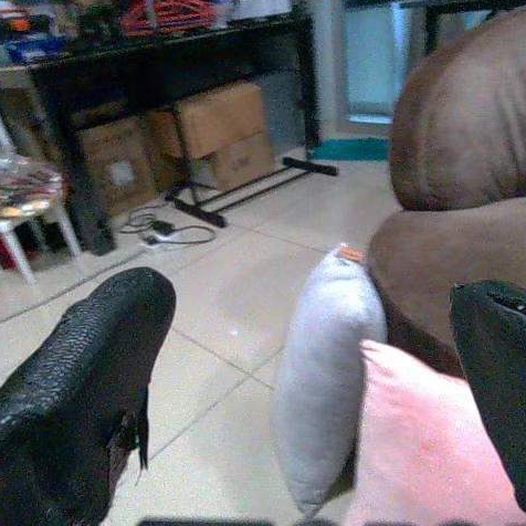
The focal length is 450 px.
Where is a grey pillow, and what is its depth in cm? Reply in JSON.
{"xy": [339, 313], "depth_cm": 65.0}
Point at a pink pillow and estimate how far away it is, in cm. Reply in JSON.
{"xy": [430, 470], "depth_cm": 52.2}
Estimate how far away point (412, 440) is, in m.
0.540
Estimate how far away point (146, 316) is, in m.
0.085
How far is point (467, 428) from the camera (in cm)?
50.0
